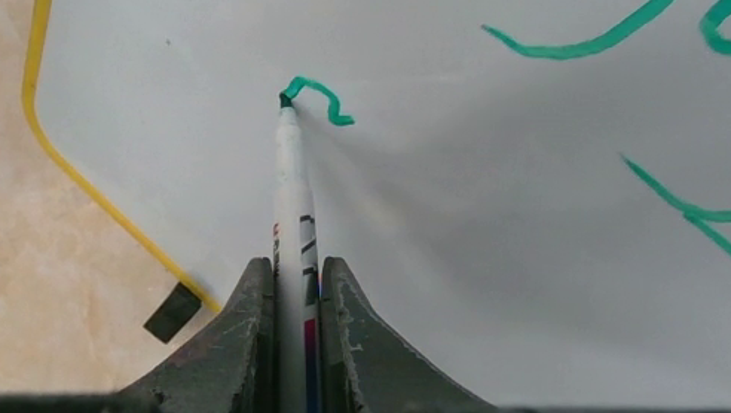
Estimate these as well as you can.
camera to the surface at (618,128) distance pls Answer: 13.8 cm
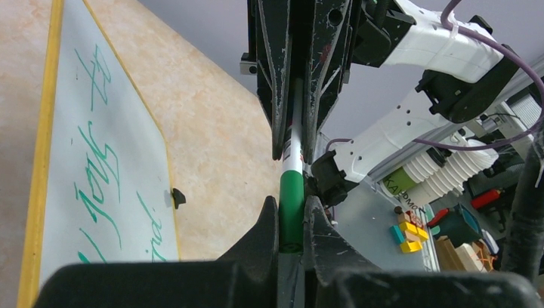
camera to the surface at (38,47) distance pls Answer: 52.2 cm
